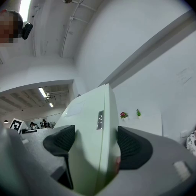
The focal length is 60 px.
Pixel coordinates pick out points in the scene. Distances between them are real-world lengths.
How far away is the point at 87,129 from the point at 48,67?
83.76 inches

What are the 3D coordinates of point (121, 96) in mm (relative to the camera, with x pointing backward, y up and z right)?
(-919, 22, 394)

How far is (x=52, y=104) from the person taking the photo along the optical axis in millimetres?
4802

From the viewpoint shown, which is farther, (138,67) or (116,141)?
(138,67)

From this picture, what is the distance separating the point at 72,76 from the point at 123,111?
167.7 centimetres

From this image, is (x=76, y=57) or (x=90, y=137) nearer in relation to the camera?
(x=90, y=137)

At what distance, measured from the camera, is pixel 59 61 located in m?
1.54

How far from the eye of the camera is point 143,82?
0.63 meters

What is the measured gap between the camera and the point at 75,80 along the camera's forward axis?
1.58m

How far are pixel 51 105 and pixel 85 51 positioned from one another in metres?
5.84

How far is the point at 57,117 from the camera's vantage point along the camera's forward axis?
5223 millimetres

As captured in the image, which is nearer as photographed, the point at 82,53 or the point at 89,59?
the point at 89,59

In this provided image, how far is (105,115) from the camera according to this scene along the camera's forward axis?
9.7cm

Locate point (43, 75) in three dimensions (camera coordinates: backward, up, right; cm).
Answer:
(-112.9, 60.8, -147.8)

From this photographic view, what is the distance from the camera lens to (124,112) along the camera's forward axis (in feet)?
2.78

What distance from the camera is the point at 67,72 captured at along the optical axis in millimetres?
1591

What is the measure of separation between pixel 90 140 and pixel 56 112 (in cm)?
704.2
